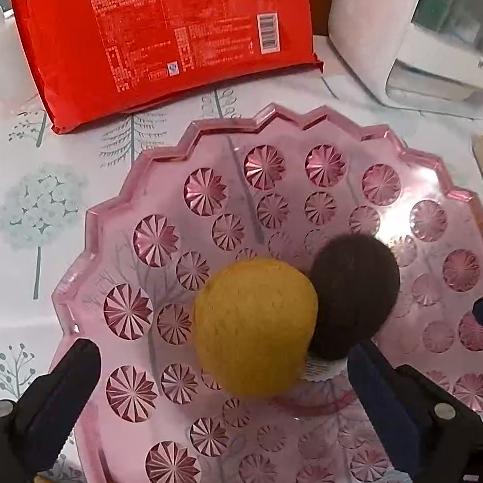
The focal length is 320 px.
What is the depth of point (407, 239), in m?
0.198
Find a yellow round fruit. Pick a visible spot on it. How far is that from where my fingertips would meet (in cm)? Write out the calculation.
Where the fingertips would meet: at (219, 338), depth ≈ 13.1 cm
Yellow round fruit: at (254, 312), depth ≈ 13.1 cm
Forward = object depth − fingertip depth = 13.1 − 13.1 = 0.0 cm
Right of the fingertips ≈ 1.5 cm
Down from the fingertips ≈ -1.1 cm
Distance = √(forward² + right² + down²) = √(0.0² + 1.5² + (-1.1)²) = 1.9 cm
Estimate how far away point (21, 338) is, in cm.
19.1
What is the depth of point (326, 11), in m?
0.322
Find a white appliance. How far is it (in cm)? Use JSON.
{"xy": [421, 21], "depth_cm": 18.4}
